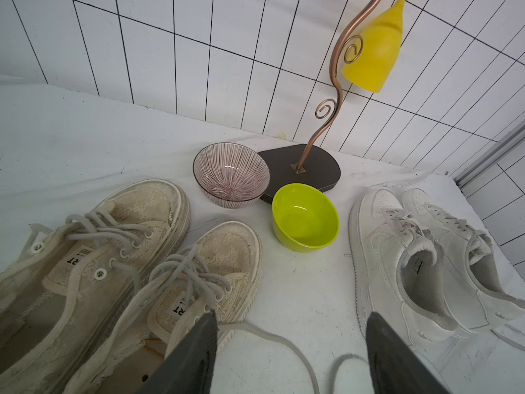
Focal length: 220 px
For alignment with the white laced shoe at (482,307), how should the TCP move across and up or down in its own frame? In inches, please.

10.9 inches to the right; 7.3 inches down

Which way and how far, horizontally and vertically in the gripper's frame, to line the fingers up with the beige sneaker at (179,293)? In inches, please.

4.2 inches to the left; 3.8 inches down

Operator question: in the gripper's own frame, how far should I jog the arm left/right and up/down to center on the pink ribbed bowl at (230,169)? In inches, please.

3.6 inches to the left; 1.7 inches down

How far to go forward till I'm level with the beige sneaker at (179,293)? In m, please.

About 0.096 meters

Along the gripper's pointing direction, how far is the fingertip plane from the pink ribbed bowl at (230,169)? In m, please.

About 0.288 meters

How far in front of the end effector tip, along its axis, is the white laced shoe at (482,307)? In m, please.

About 0.150 meters

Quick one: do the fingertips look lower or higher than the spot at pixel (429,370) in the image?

Higher

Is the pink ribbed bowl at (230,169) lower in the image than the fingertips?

No

